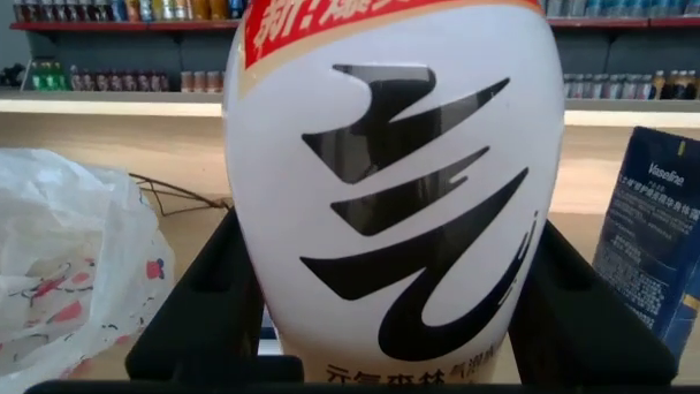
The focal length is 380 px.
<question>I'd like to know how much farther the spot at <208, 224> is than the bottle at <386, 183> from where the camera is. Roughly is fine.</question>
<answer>20 inches.</answer>
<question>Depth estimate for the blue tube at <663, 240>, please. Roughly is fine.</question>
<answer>9 inches.</answer>
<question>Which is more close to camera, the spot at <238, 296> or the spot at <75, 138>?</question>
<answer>The spot at <238, 296>.</answer>
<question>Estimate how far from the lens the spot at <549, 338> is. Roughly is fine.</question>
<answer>3 inches.</answer>
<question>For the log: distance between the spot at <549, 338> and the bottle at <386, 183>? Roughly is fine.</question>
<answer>2 inches.</answer>
